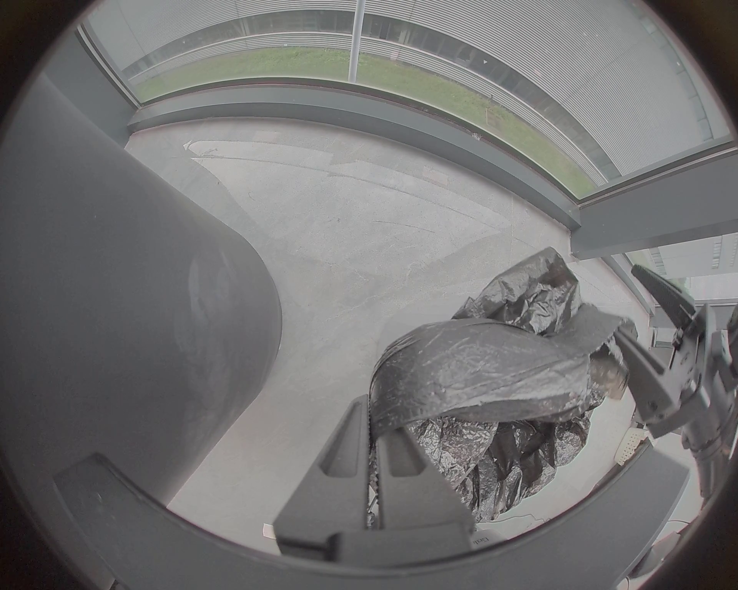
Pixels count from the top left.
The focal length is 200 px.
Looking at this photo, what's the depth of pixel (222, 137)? 28.9 centimeters.
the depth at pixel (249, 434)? 30.3 centimeters.
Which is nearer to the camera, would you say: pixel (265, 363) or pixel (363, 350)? Pixel (265, 363).
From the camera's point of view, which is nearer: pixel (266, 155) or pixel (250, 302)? Pixel (250, 302).
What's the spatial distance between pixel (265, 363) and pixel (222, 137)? 47.0 centimeters.
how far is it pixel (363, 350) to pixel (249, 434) 28.9 centimeters.
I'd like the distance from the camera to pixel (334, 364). 32.6 centimeters.
